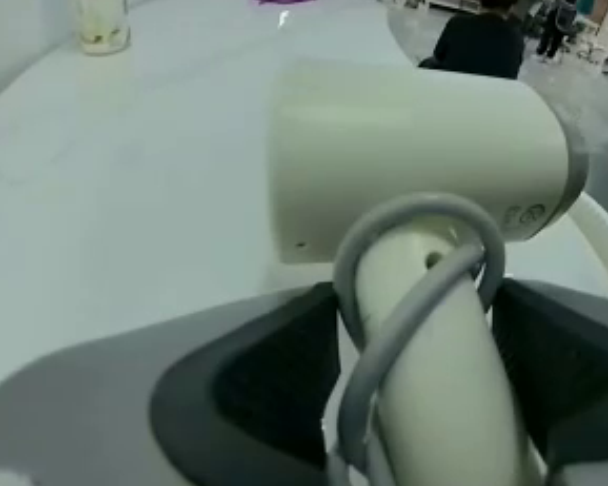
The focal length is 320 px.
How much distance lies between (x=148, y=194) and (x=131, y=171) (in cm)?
3.2

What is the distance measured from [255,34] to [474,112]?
0.491 metres

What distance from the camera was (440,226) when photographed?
0.083 m

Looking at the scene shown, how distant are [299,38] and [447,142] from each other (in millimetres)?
481

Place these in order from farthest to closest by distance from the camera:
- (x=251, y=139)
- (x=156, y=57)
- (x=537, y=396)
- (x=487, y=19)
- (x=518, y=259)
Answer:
1. (x=487, y=19)
2. (x=156, y=57)
3. (x=251, y=139)
4. (x=518, y=259)
5. (x=537, y=396)

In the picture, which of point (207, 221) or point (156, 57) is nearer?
point (207, 221)

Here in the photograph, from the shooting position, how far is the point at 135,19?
461 millimetres

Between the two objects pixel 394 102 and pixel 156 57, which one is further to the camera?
pixel 156 57

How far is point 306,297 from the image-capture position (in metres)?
0.090

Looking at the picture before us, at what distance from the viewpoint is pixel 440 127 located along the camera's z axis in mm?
76

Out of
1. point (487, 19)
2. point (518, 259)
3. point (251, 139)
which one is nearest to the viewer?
point (518, 259)

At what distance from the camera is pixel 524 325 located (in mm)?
74

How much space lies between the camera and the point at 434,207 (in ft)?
0.256

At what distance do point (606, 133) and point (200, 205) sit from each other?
358.7 cm

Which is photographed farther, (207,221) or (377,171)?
(207,221)

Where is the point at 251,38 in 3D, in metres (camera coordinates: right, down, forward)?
(-0.100, -0.304, 0.439)

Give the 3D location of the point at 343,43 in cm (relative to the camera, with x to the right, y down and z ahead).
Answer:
(5.1, -32.8, 46.0)

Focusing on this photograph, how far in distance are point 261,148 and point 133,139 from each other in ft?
0.381

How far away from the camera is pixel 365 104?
78 millimetres

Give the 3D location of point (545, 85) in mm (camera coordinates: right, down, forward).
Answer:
(2801, -1724, 2667)

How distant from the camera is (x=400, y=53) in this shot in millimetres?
453

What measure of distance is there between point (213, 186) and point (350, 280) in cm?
18.7

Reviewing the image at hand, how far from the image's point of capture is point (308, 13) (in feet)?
1.822
